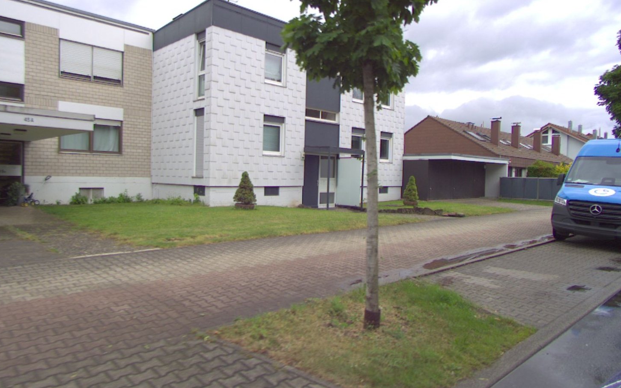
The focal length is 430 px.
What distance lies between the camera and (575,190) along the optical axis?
1067 centimetres

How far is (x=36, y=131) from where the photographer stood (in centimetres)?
1083

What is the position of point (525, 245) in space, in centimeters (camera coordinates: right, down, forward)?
(460, 105, 976)

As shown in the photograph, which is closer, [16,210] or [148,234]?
[148,234]

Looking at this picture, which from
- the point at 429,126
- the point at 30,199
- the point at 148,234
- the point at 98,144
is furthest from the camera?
the point at 429,126

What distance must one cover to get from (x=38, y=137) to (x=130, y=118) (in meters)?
4.42

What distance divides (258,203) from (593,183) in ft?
34.2

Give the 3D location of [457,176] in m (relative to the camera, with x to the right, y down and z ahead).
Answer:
(8.31, -0.97, 25.34)

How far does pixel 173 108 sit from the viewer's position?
1648cm

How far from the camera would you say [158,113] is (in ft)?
57.0

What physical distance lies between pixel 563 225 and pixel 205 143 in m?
10.9

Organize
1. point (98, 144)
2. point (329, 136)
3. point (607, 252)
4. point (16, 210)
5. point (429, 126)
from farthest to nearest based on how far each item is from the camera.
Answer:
point (429, 126), point (329, 136), point (98, 144), point (16, 210), point (607, 252)

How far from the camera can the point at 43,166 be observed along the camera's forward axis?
48.4ft

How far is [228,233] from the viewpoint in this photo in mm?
8953

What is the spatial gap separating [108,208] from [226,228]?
600cm

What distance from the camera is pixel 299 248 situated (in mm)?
7912

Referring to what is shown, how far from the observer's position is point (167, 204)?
14.8m

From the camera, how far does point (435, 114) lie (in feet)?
122

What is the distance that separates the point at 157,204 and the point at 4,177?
7040 mm

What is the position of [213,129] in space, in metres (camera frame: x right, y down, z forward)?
(-3.47, -2.21, 14.78)

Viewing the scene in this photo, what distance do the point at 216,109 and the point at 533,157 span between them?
31.7 meters

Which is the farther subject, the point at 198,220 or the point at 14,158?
the point at 14,158

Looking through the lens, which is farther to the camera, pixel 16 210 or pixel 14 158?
pixel 14 158
